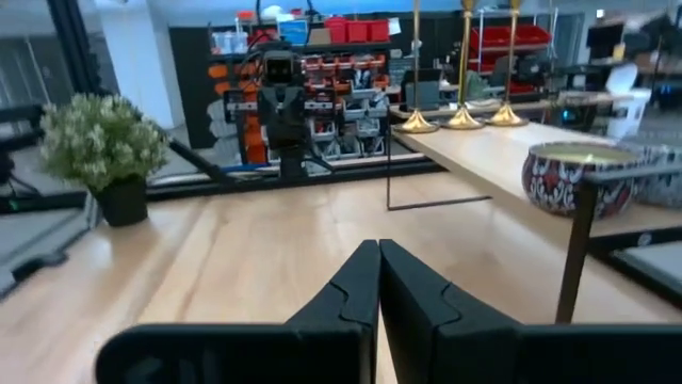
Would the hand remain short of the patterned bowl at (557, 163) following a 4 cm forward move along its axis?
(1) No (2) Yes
(2) Yes
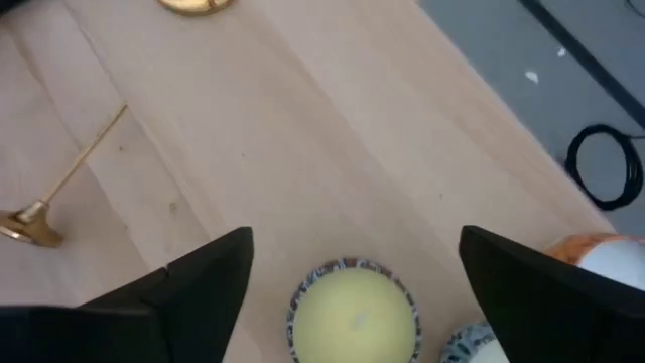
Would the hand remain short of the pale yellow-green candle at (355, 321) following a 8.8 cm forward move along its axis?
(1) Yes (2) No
(2) No
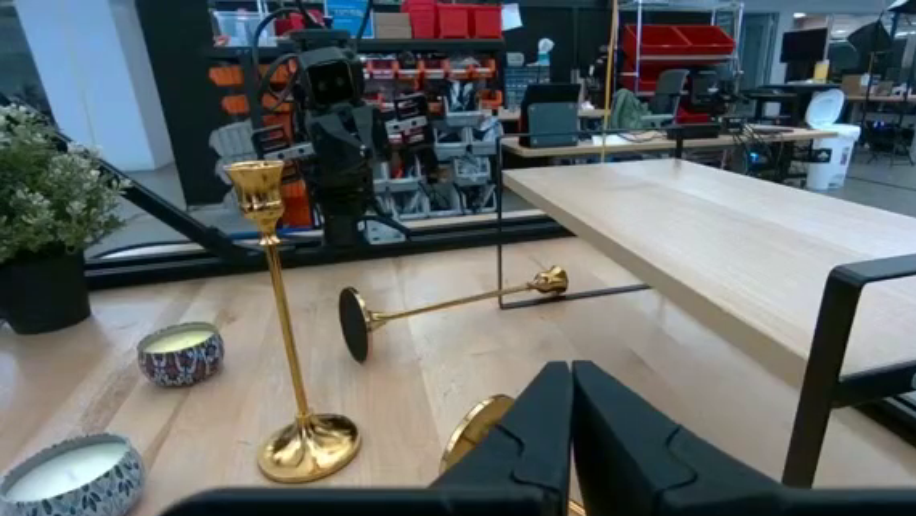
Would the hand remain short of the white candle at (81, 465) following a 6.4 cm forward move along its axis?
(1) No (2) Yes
(2) Yes
